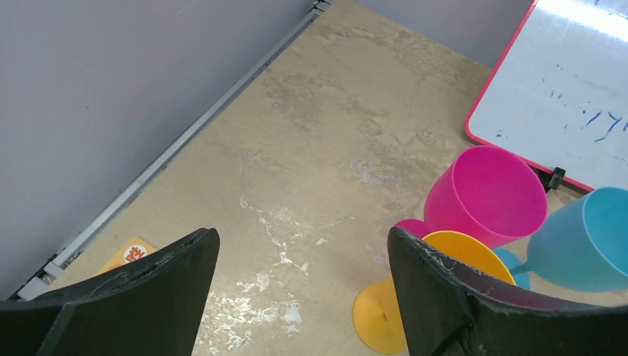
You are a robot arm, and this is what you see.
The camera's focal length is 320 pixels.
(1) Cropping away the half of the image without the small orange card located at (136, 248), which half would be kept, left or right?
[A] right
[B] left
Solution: [B] left
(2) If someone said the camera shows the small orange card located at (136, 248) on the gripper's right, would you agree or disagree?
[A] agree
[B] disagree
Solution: [B] disagree
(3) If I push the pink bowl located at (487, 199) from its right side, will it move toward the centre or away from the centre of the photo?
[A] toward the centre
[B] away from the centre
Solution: [A] toward the centre
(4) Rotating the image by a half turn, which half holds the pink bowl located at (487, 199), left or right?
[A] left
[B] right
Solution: [A] left
